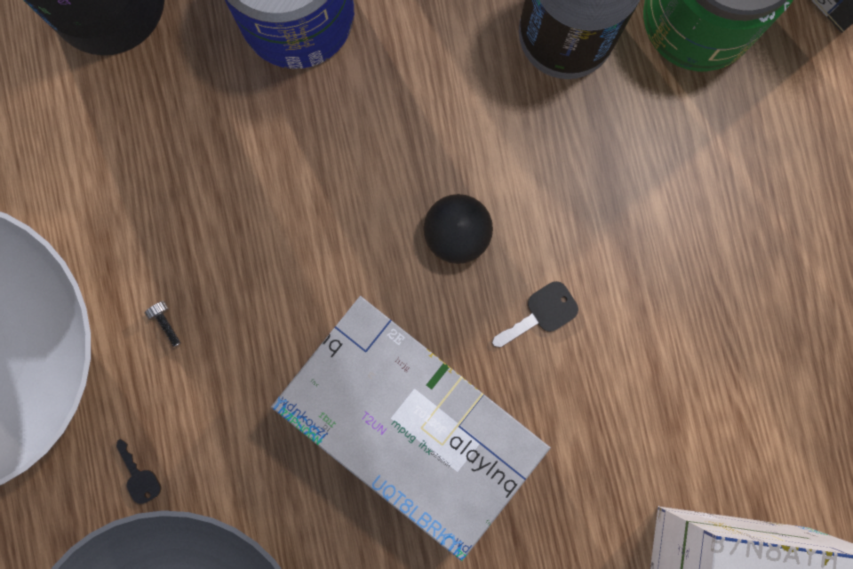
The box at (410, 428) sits 28.1 inches from the camera.
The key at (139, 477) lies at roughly 30.6 inches from the camera.
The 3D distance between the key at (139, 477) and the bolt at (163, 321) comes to 3.8 inches.
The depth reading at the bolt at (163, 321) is 30.7 inches.
